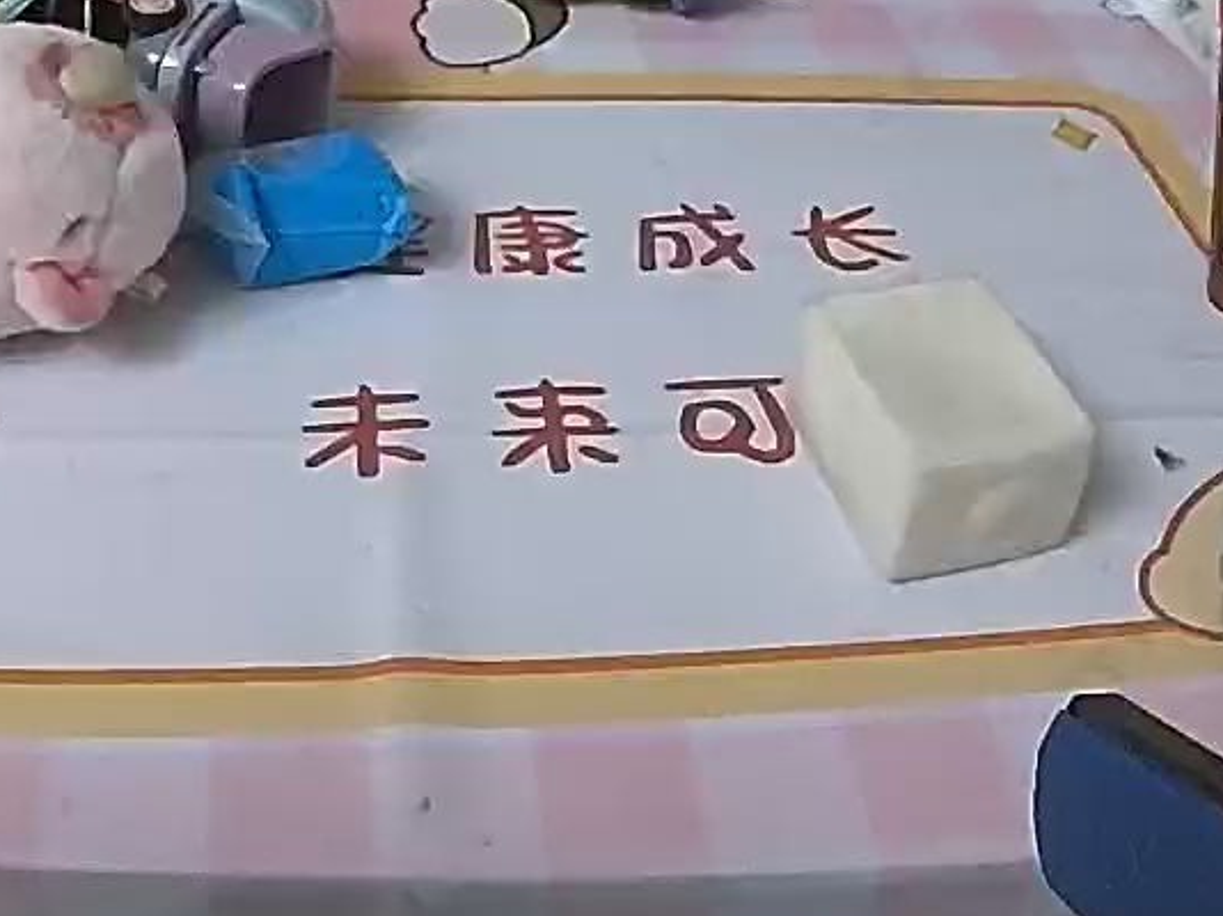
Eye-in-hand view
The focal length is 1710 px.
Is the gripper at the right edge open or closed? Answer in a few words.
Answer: It is open.
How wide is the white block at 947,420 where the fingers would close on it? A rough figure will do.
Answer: 2in
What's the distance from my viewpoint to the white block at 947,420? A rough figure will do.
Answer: 12in
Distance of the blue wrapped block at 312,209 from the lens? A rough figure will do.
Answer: 14in
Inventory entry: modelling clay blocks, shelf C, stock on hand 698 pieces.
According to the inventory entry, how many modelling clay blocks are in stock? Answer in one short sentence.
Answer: There are 698 pieces in stock.
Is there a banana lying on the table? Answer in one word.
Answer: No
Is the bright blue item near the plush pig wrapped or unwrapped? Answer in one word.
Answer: Wrapped
